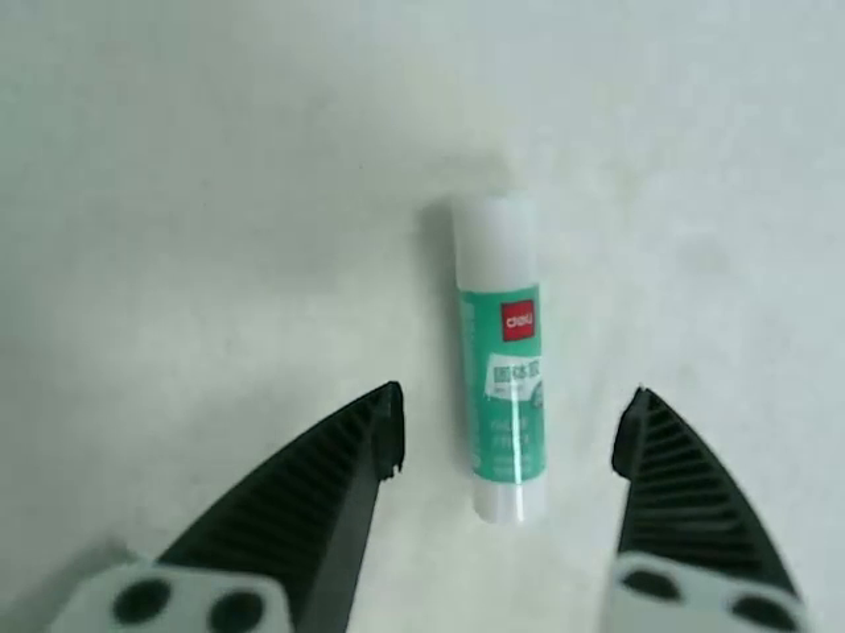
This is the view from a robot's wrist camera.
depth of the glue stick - 14.9 cm
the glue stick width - 2.0 cm
